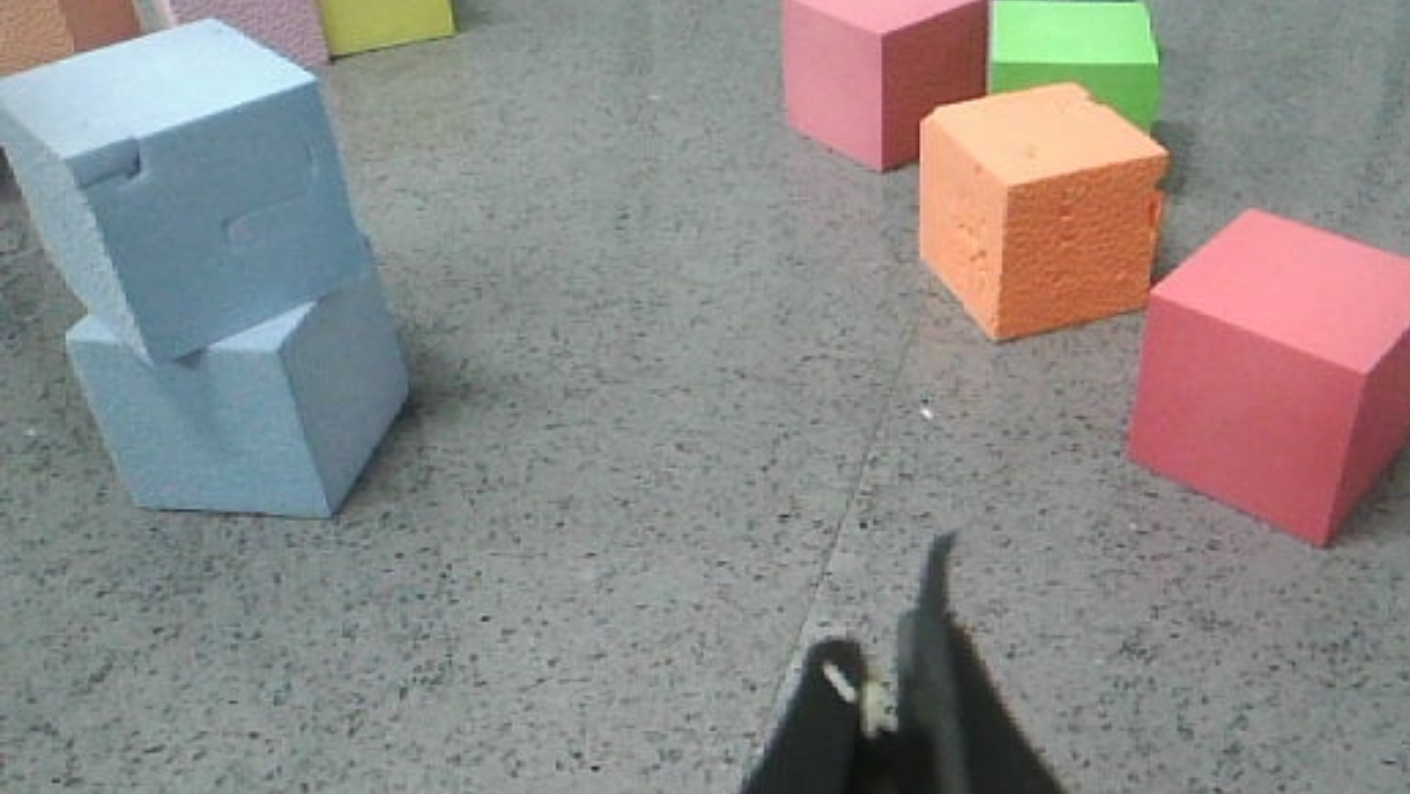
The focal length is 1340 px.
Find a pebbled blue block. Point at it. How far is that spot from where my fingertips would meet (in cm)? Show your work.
Where the fingertips would meet: at (901, 740), depth ≈ 11.7 cm
Pebbled blue block: at (173, 154), depth ≈ 32.7 cm
Forward = object depth - fingertip depth = 32.7 - 11.7 = 21.0 cm
Right of the fingertips ≈ -17.0 cm
Down from the fingertips ≈ -8.4 cm
Distance = √(forward² + right² + down²) = √(21.0² + (-17.0)² + (-8.4)²) = 28.3 cm
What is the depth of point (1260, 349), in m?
0.353
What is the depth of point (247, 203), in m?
0.345
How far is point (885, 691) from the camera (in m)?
0.107
